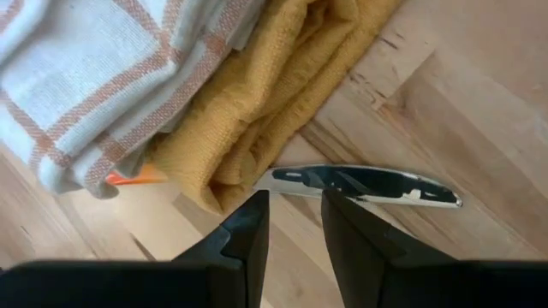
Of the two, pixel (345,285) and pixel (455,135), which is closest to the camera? Pixel (345,285).
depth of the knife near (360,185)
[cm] 15 centimetres.
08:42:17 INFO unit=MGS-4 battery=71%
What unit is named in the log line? The unit named in the log line is MGS-4.
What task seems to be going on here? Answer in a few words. Possibly picking up a shiny metal utensil
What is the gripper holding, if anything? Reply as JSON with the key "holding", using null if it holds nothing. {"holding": null}
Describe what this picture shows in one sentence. Two black gripper fingers are over a wooden surface with a shiny metal blade-like object, a mustard yellow cloth, a pale checked cloth with brown stripes, and a bit of something orange peeking out.
